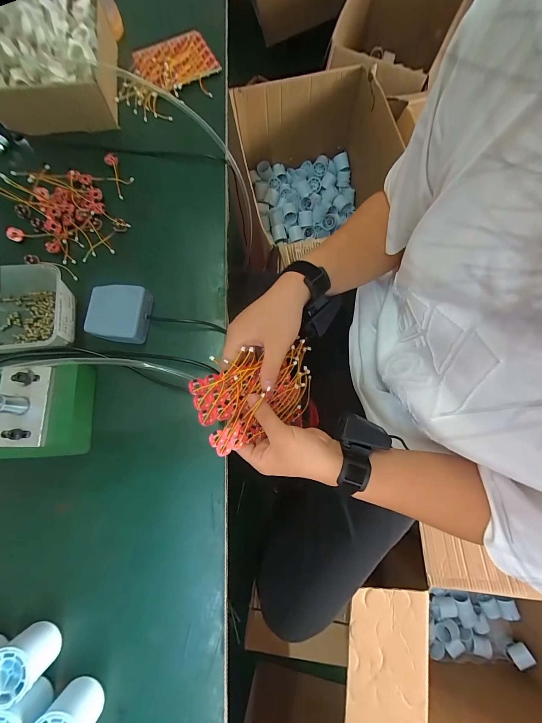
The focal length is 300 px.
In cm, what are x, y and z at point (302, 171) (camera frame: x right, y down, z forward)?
(12.9, -75.1, 121.6)

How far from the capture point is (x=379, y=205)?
43.7cm

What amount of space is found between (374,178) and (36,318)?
4.415 ft

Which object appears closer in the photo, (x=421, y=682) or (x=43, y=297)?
(x=43, y=297)

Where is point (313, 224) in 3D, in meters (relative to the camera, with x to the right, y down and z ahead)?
(0.170, -0.527, 1.178)

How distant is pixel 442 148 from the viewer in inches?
11.02

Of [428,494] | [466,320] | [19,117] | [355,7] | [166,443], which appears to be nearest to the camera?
[466,320]

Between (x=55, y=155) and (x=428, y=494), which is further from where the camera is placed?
(x=55, y=155)

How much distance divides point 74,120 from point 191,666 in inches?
31.77

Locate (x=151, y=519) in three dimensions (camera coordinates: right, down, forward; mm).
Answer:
(-163, 220, 405)

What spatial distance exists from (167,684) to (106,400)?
14.10 inches

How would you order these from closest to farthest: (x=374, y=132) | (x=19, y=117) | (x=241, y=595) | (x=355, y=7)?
(x=19, y=117)
(x=241, y=595)
(x=374, y=132)
(x=355, y=7)

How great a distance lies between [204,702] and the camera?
0.342m

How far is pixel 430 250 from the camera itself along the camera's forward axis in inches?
11.92

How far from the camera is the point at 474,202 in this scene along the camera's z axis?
238 mm

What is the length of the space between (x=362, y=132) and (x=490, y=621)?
5.655 ft

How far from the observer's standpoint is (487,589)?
62.5 centimetres

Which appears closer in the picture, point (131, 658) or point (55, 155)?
point (131, 658)

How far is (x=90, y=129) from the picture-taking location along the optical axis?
1.716 ft

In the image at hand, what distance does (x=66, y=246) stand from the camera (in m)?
0.480

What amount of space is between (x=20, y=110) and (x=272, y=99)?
0.705 metres

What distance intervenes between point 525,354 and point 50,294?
1.914 ft

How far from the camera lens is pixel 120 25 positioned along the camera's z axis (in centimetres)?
56.2
